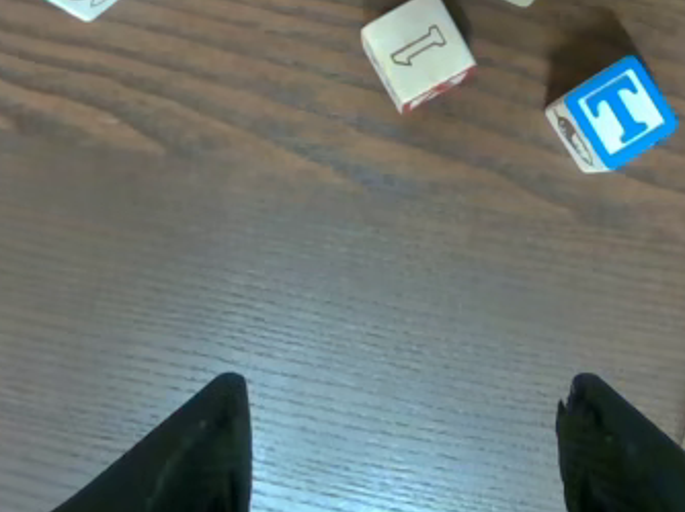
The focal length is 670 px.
Query: Does the wooden cube at 417,48 fit in 50 millimetres of space side to side? Yes or no?
Result: yes
Query: what is distance of the wooden cube at 417,48 to the camera
Answer in mm.
Result: 227
